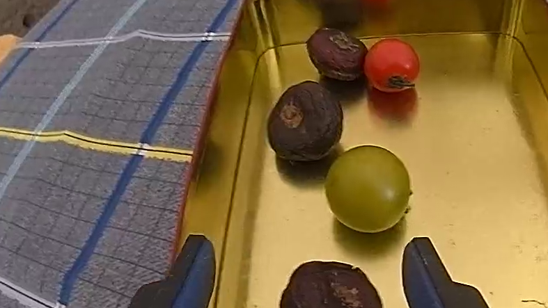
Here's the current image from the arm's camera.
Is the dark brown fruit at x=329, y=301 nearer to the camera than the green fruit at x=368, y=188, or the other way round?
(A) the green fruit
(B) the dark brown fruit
B

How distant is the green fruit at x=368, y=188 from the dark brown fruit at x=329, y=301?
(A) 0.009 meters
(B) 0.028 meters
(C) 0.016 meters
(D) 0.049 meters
D

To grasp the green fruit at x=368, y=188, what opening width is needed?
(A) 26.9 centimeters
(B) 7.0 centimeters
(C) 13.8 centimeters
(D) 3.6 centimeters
D

